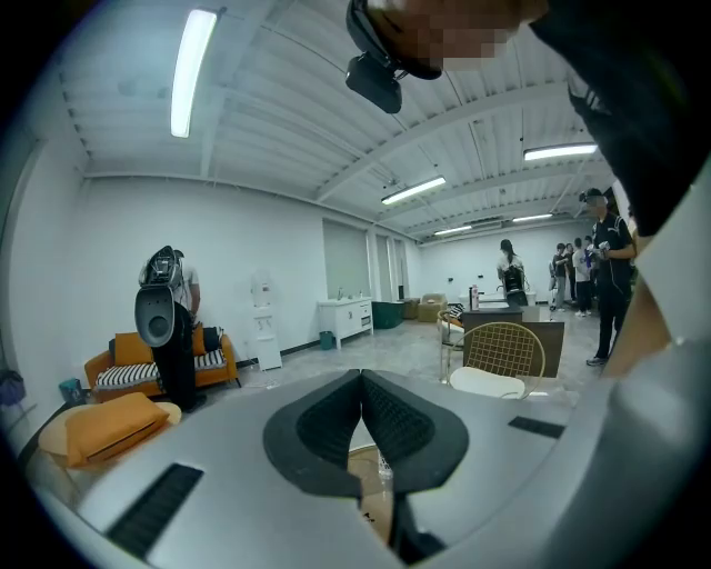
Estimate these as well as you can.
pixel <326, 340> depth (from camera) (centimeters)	274
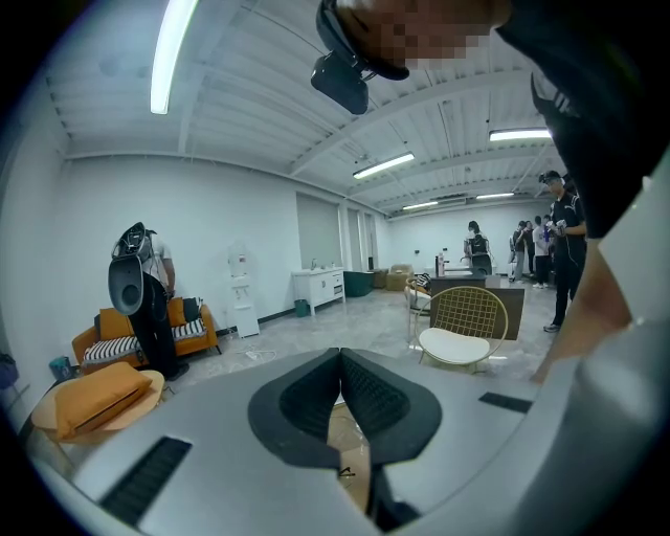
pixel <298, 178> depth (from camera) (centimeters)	291
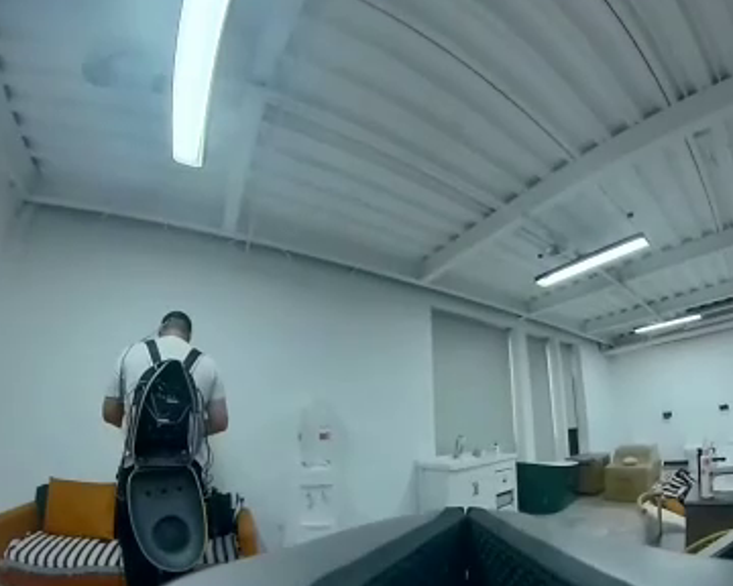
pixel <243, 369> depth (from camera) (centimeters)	250
